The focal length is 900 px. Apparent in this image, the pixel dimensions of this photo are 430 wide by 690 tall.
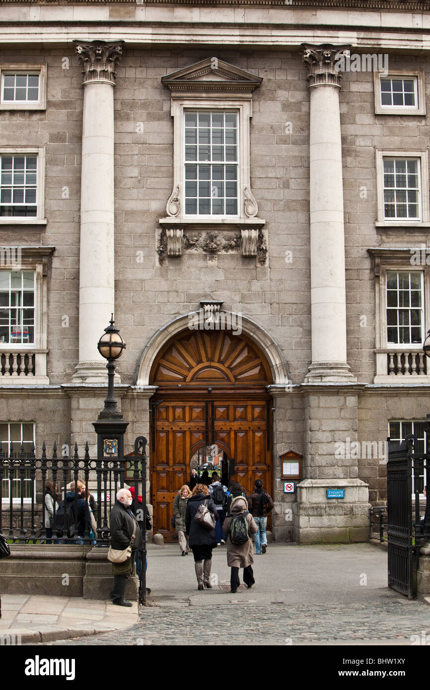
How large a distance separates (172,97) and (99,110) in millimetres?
1980

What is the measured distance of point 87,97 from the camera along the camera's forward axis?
75.8 ft

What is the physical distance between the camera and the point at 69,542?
14.0 m

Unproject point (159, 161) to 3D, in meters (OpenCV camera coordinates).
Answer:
(-1.46, -4.78, 23.42)

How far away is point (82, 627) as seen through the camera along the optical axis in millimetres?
11383

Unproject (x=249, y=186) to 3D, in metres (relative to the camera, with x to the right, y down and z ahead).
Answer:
(0.88, -4.13, 23.39)

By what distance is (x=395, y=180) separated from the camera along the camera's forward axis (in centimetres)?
2414

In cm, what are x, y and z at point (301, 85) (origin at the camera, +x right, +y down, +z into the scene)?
(228, -688, 2380)

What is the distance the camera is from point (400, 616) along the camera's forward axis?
1273 cm

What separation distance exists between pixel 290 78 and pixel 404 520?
44.6 feet

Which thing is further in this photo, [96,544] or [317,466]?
[317,466]

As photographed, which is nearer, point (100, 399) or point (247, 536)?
point (247, 536)

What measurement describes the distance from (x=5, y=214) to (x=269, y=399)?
845 cm

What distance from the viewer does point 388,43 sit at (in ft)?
78.1

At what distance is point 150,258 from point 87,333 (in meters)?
2.59

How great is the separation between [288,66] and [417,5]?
12.4 ft

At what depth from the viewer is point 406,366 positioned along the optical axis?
2342 cm

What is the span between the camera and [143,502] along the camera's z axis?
45.4 ft

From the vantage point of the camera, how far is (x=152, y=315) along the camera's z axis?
75.4 ft

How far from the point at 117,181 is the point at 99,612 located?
13422mm

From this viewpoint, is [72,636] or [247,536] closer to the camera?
[72,636]
